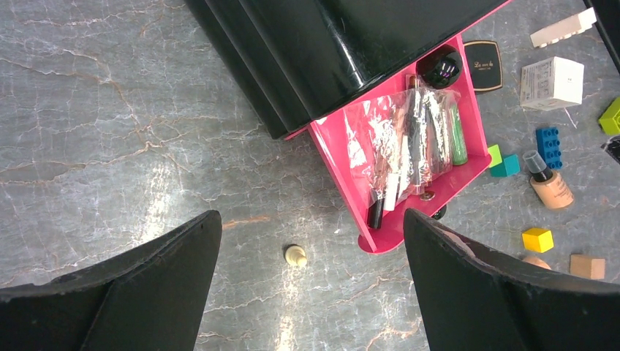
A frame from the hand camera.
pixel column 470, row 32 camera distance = 42 centimetres
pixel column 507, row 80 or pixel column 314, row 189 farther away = pixel column 507, row 80
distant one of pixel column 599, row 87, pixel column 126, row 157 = pixel column 599, row 87
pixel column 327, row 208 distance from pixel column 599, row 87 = 51 centimetres
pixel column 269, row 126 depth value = 30 centimetres
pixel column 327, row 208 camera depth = 35 centimetres
